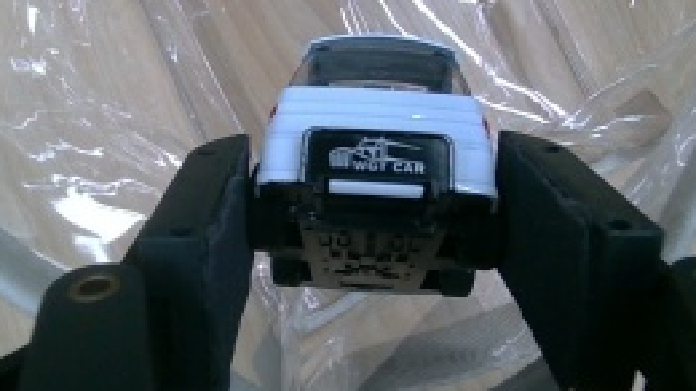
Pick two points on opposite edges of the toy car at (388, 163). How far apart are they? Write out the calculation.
Physical size: about 3.7 cm
Endpoints: (264, 158), (494, 168)
Apparent size = sqrt((494 - 264)^2 + (168 - 158)^2) = 230 px
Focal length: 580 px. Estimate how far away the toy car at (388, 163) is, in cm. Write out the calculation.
Distance from the camera = focal length * physical size / apparent size = 580 * 3.7 / 230 = 9.3 cm
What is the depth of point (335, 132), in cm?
9.6
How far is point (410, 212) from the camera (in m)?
0.093
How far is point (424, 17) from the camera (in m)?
0.301
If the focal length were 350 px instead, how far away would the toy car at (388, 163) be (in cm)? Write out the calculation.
Distance from the camera = focal length * physical size / apparent size = 350 * 3.7 / 230 = 5.6 cm
